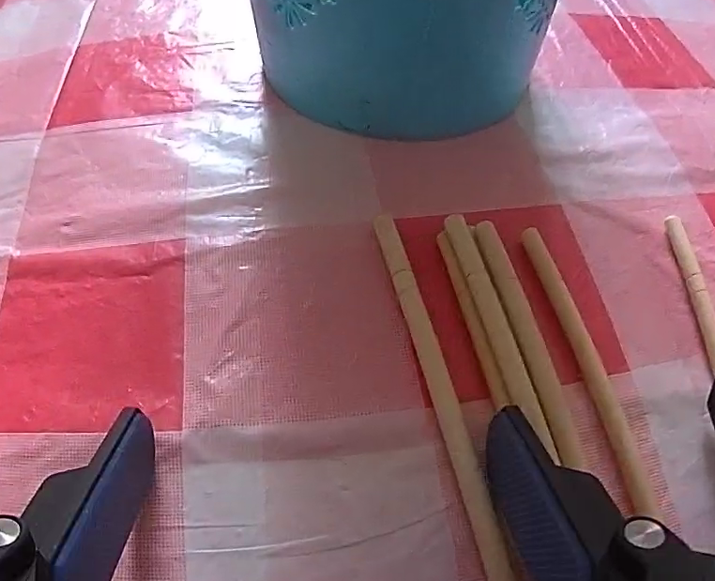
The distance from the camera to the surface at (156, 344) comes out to 141mm.
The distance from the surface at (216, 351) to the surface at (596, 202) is 124mm.
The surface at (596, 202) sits 172mm from the camera.
